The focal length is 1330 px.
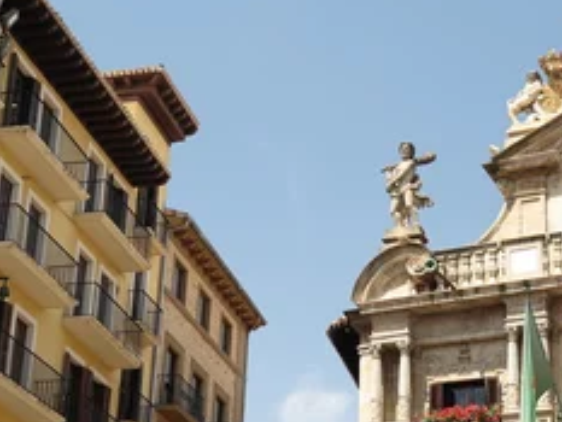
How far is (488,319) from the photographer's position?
1296 inches

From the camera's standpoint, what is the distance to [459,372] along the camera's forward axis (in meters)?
32.7

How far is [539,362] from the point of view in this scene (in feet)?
97.7

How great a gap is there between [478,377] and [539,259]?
3289 mm

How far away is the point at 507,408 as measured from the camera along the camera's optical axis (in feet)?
102

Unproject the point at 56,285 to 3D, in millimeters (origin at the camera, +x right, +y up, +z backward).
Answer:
(-5166, -1731, -30662)

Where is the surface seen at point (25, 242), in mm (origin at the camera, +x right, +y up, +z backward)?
(-5897, -735, -30793)

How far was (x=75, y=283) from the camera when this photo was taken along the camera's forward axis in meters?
33.1

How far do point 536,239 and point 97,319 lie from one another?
11.1 meters

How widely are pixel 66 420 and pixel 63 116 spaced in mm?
8083

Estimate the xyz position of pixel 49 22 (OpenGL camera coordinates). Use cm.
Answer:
(-552, 447, -3215)

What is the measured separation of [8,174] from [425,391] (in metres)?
11.4

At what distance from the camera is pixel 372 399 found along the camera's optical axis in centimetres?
3290

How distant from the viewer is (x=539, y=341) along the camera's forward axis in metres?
29.9

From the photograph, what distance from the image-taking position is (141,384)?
37.0m

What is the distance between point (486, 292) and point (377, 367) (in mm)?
3335

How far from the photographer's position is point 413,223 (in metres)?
35.0

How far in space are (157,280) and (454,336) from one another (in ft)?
33.5
